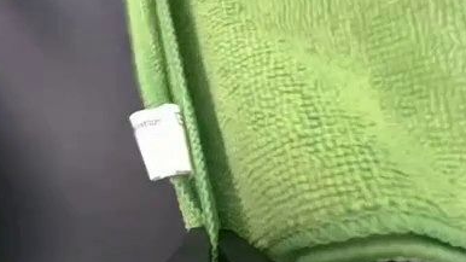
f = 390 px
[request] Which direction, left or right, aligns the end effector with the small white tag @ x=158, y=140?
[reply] left
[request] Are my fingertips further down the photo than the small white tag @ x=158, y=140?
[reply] yes
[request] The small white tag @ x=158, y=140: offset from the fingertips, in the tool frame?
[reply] 1.7 cm left / 2.5 cm up / 1.5 cm forward
